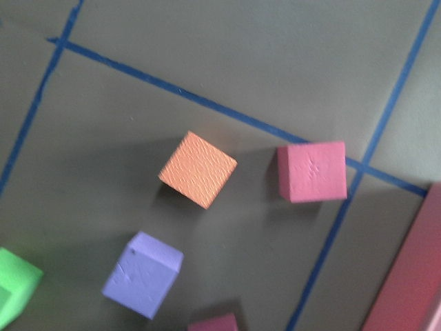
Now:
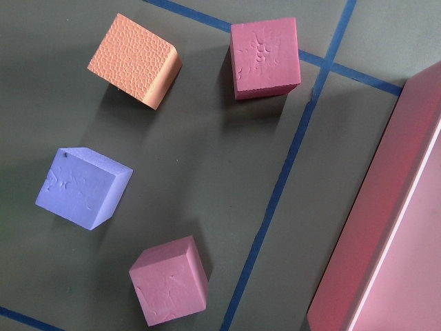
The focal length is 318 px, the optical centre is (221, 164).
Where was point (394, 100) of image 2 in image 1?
[420, 201]
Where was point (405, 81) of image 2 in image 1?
[430, 185]
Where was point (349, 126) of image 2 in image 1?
[378, 222]
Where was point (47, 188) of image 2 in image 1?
[114, 280]
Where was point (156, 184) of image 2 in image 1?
[204, 266]
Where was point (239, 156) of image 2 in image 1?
[280, 245]
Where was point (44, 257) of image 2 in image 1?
[96, 328]
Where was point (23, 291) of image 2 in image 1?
out of view
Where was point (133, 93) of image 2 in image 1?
[198, 200]
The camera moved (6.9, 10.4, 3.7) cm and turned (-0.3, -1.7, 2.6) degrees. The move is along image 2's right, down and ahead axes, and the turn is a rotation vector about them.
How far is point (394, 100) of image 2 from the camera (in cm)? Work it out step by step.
In image 1: (420, 201)
Lens distortion: small
Without the rotation = (420, 201) rotated by (0.3, 1.7, -2.6) degrees = (435, 191)
Shift in y = 191 − 100 = 91 px
Pixels from centre = 191 − 164 = 27 px
Depth = (focal length × move down − pixels from centre × move ahead) ÷ shift = (318 × 10.4 − 27 × 3.7) ÷ 91 = (3307.2 − 99.9) ÷ 91 = 3207.3 ÷ 91 = 35.2 cm
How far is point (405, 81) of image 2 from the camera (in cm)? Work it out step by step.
In image 1: (430, 185)
Lens distortion: small
Without the rotation = (430, 185) rotated by (0.3, 1.7, -2.6) degrees = (444, 174)
Shift in y = 174 − 81 = 93 px
Pixels from centre = 174 − 164 = 10 px
Depth = (focal length × move down − pixels from centre × move ahead) ÷ shift = (318 × 10.4 − 10 × 3.7) ÷ 93 = (3307.2 − 37) ÷ 93 = 3270.2 ÷ 93 = 35.2 cm
